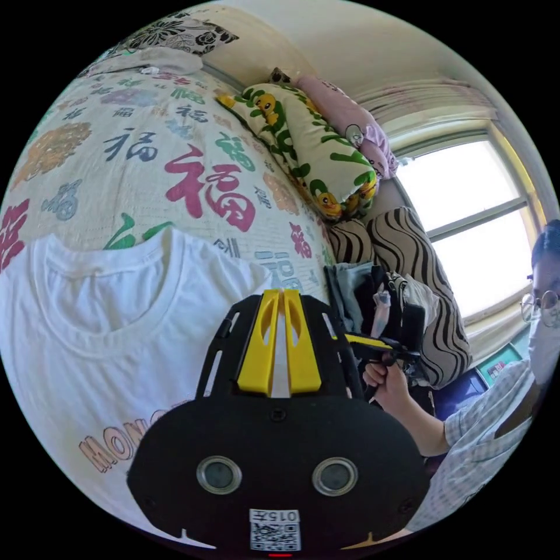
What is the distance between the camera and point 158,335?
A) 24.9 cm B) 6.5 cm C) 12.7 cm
C) 12.7 cm
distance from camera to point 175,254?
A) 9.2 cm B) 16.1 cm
B) 16.1 cm
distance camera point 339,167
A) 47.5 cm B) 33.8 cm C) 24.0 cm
A) 47.5 cm
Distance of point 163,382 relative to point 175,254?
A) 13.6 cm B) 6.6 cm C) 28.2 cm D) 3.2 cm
A) 13.6 cm
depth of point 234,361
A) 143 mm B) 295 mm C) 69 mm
C) 69 mm
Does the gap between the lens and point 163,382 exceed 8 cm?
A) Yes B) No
A) Yes
